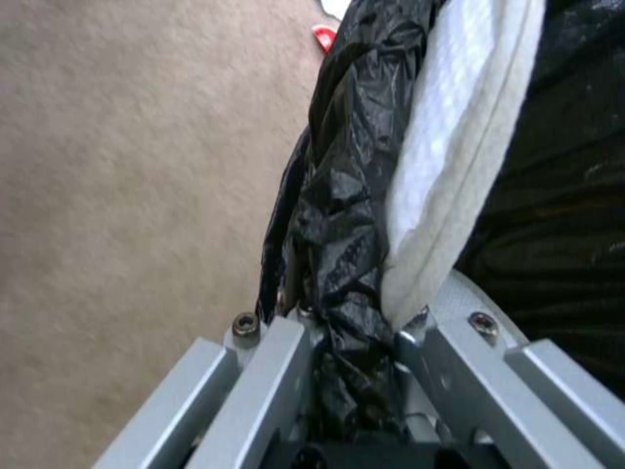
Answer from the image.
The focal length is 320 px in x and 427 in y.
Distance from camera to the spot at pixel (191,150): does it exceed 27 centimetres?
Answer: Yes.
Estimate the camera's range to the spot at pixel (224,204). Answer in cm. Number only.
Answer: 52.1
Camera distance of the spot at pixel (221,111) (cm)? Number only.
Answer: 57.6
From this vantage point, how far off is the spot at pixel (88,45) (cm)? Number only.
Answer: 50.4
Report the depth difference of the spot at pixel (213,83) with respect to the spot at pixel (34,77). Answer in cm. Number only.
Answer: 13.9
Could you check if the spot at pixel (223,85) is closer to the camera than 37 centimetres?
Answer: No.
